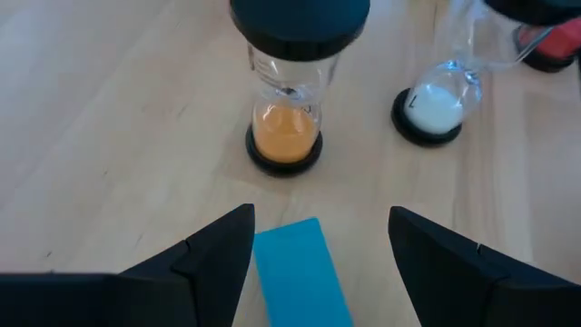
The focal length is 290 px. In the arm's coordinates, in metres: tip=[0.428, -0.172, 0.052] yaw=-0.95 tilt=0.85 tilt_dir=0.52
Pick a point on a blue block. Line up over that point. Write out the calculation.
Blue block: pixel (300, 281)
Where the gripper would land: (305, 242)
Error right in the picture ~ -0.003 m
Error up in the picture ~ -0.018 m
Picture right, in the arm's axes = (cos(yaw), sin(yaw)) = (cos(-0.95), sin(-0.95)) = (0.582, -0.813)
Picture up, in the arm's axes = (-sin(yaw), cos(yaw)) = (0.813, 0.582)
Move = error right * picture right + error up * picture up = -0.003 * (0.582, -0.813) + (-0.018) * (0.813, 0.582) = (-0.016, -0.008) m
Target = tip + move = (0.428, -0.172) + (-0.016, -0.008) = (0.412, -0.180) m
Distance to move = sqrt((-0.016)**2 + (-0.008)**2) = 0.018 m
Lined up to begin with (within 0.02 m)? 0.018 < 0.02, so yes
